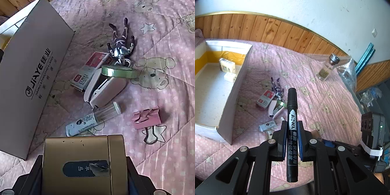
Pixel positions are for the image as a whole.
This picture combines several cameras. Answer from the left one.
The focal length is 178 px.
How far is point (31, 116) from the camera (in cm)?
29.2
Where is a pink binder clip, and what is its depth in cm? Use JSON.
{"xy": [148, 119], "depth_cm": 19.4}
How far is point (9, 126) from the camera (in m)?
0.255
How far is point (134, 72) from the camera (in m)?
0.214
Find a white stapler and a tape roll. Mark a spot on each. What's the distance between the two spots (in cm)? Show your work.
White stapler: at (108, 89), depth ~ 22.7 cm
Tape roll: at (120, 71), depth ~ 21.1 cm
Difference across the image ~ 2.4 cm
Depth difference = 22.7 - 21.1 = 1.6 cm
Total distance = sqrt(difference across the image**2 + depth difference**2) = sqrt(2.4**2 + 1.6**2) = 2.9 cm
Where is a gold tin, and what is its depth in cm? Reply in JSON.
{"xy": [84, 171], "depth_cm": 9.8}
